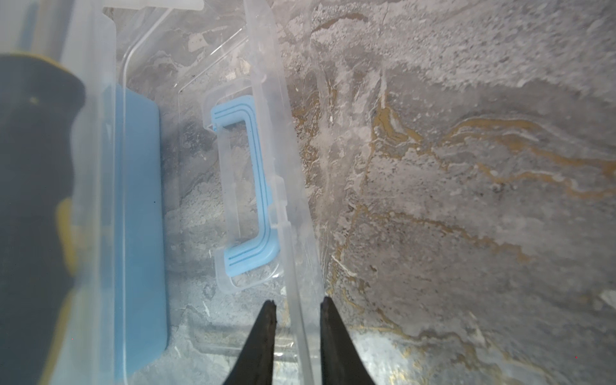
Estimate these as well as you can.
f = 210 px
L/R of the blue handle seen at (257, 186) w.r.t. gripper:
left
